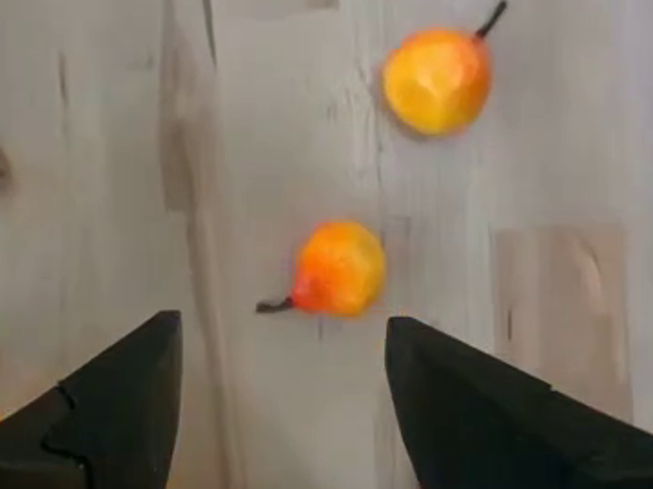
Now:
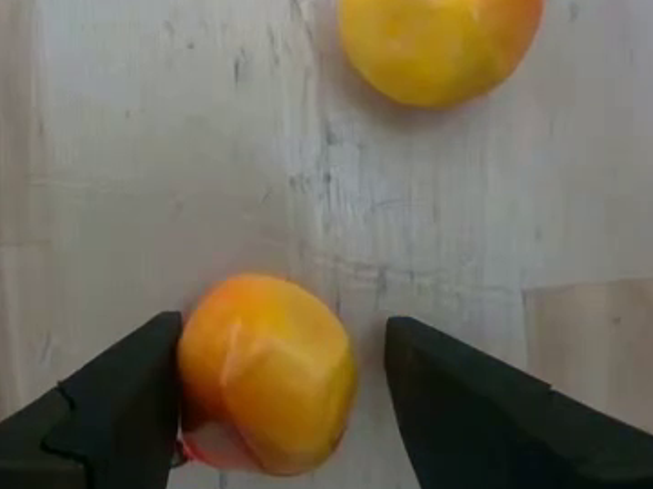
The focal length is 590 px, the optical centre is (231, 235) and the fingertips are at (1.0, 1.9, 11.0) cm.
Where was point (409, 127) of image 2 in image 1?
[425, 141]
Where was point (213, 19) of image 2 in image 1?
[315, 83]
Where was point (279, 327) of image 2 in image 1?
[352, 247]
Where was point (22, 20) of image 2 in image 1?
[210, 86]
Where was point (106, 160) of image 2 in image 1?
[258, 161]
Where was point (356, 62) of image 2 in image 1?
[394, 109]
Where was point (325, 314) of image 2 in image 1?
[374, 242]
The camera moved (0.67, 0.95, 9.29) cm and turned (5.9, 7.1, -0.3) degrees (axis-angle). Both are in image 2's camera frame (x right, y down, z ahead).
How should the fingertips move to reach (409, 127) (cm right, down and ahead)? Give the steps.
Match in image 1: (425, 141)
Lens distortion: small
With the camera's turn undone = (425, 141) rotated by (-5.9, -7.1, 0.3) degrees = (345, 205)
Parallax in y = 205 − 127 = 78 px
Pixels from centre = 205 − 235 = -30 px
Depth = (focal length × move down − pixels from centre × move ahead) ÷ parallax = (590 × 0.95 − (-30) × 9.29) ÷ 78 = (560.5 − (-278.7)) ÷ 78 = 839.2 ÷ 78 = 10.8 cm
Right of the camera = (x − centre x) × depth ÷ focal length = (409 − 231) × 10.8 ÷ 590 = 3.3 cm
Down from the camera = (y − centre y) × depth ÷ focal length = (127 − 235) × 10.8 ÷ 590 = -2.0 cm
From the fingertips = (right, down, depth) − fingertips = (3.3, -2.0, 10.8) − (1.0, 1.9, 11.0) = (2.3, -3.9, -0.2) cm
Would the fingertips close on that exact spot? no
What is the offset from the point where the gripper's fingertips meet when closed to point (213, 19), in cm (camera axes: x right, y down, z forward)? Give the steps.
Match in image 1: (315, 83)
Lens distortion: small
With the camera's turn undone = (315, 83) rotated by (-5.9, -7.1, 0.3) degrees = (241, 148)
Parallax in y = 148 − 19 = 129 px
Pixels from centre = 148 − 235 = -87 px
Depth = (focal length × move down − pixels from centre × move ahead) ÷ parallax = (590 × 0.95 − (-87) × 9.29) ÷ 129 = (560.5 − (-808.23)) ÷ 129 = 1368.73 ÷ 129 = 10.6 cm
Right of the camera = (x − centre x) × depth ÷ focal length = (213 − 231) × 10.6 ÷ 590 = -0.3 cm
Down from the camera = (y − centre y) × depth ÷ focal length = (19 − 235) × 10.6 ÷ 590 = -3.9 cm
From the fingertips = (right, down, depth) − fingertips = (-0.3, -3.9, 10.6) − (1.0, 1.9, 11.0) = (-1.3, -5.8, -0.4) cm
Would the fingertips close on that exact spot? no
